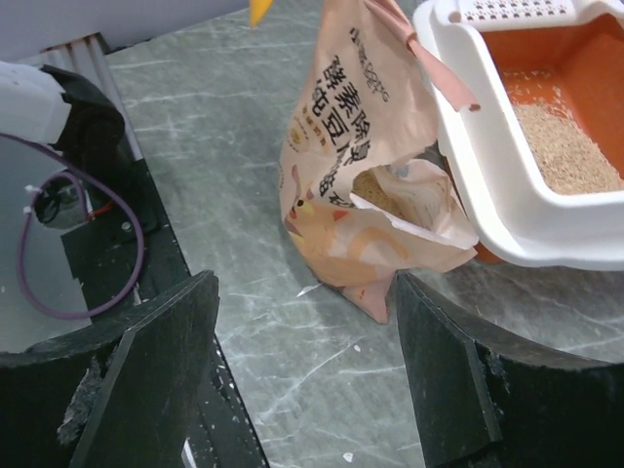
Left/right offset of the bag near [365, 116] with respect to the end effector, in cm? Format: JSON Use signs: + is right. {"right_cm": 4.1}
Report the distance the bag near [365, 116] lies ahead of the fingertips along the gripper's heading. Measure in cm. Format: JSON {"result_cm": 18.8}
